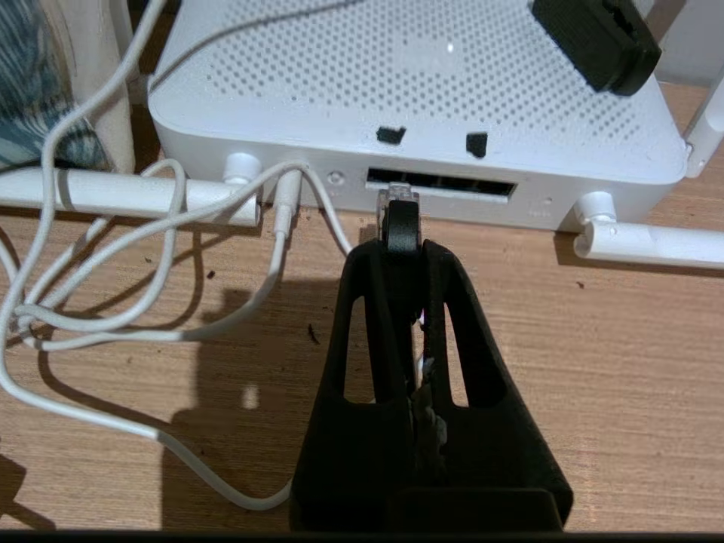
> What's the distance to the fallen antenna located at <704, 249> from the camera position (inches)?
7.0 inches
> Depth to the spot at <326, 305>, please. Measure in inches.
7.0 inches
> I'd like to know how much farther the spot at <536, 294> is than the spot at <6, 461> from where the camera is. Measure in inches.
1.8 inches
> Of the spot at <697, 331> and the spot at <11, 184>, which has the smaller depth?
The spot at <11, 184>
> How far does the spot at <722, 371> lie from the point of view of this shot (inches)?
7.0 inches
